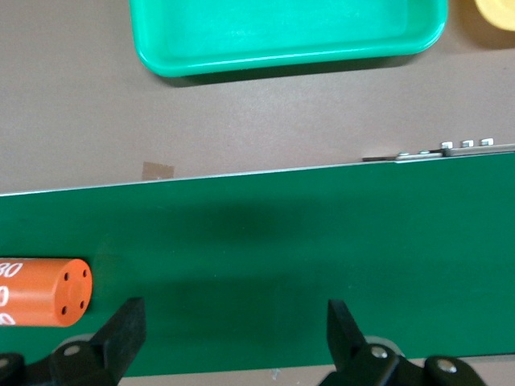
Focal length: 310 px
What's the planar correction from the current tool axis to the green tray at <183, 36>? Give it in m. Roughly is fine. Move the gripper 0.06 m to the left and 0.19 m up.
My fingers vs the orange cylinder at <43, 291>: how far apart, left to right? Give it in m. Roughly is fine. Looks like 0.12 m to the left.
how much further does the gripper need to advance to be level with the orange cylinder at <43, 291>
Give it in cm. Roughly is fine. Approx. 3 cm.
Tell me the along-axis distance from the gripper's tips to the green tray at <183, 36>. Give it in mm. Estimated 133 mm.
